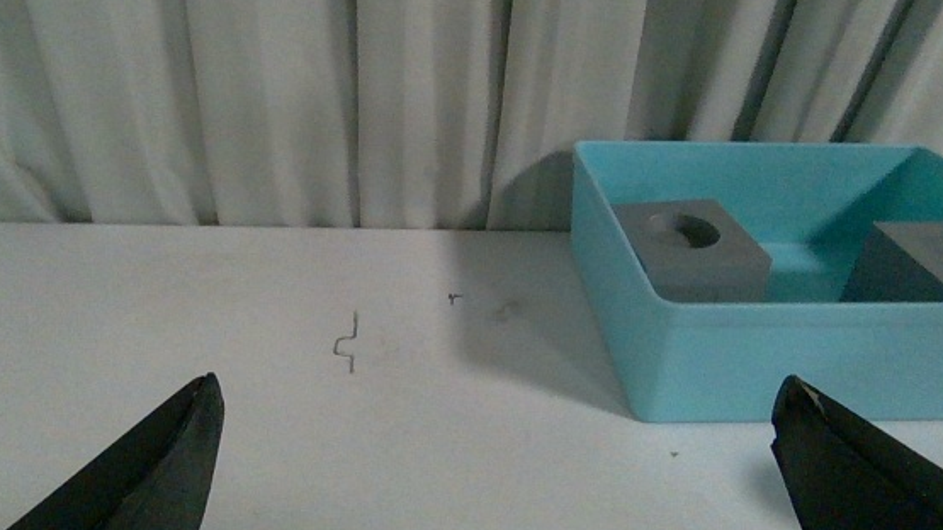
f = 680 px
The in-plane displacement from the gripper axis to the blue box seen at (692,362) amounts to 0.155 metres right and 0.199 metres down.
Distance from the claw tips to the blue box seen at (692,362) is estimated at 0.348 metres.
